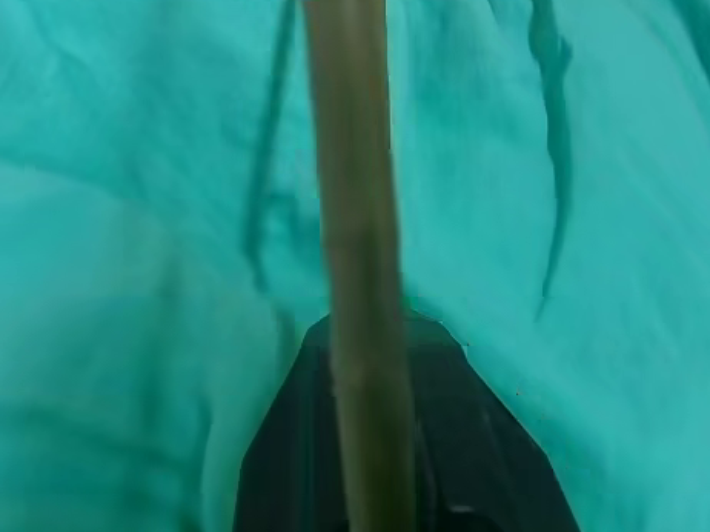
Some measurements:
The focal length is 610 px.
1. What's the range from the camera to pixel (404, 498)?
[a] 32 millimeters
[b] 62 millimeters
b
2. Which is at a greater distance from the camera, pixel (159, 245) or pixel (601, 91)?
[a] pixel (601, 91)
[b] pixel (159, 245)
a
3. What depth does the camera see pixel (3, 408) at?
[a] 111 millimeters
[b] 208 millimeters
a
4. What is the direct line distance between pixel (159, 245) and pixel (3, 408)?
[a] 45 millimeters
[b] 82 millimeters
a
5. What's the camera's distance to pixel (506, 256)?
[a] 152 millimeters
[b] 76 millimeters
a
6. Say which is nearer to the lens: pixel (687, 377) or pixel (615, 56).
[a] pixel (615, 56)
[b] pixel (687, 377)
b
